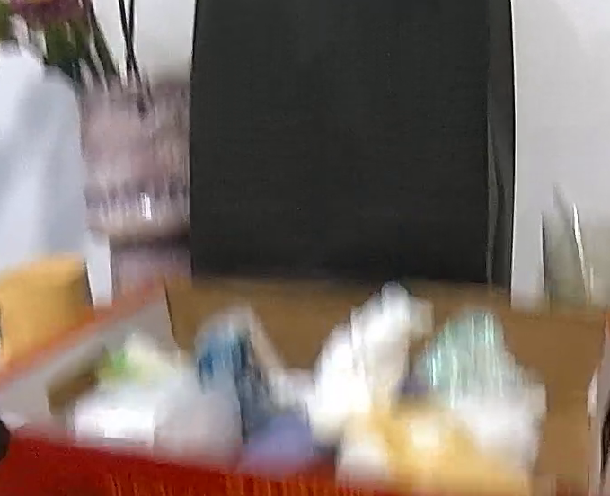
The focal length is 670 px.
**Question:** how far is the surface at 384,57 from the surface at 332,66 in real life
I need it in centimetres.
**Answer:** 4.1 centimetres

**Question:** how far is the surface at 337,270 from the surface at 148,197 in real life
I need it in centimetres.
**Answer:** 19.4 centimetres

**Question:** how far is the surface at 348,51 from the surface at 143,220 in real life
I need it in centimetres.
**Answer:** 23.7 centimetres

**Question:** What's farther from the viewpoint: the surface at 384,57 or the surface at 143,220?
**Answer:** the surface at 143,220

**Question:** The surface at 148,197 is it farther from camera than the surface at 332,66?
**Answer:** yes

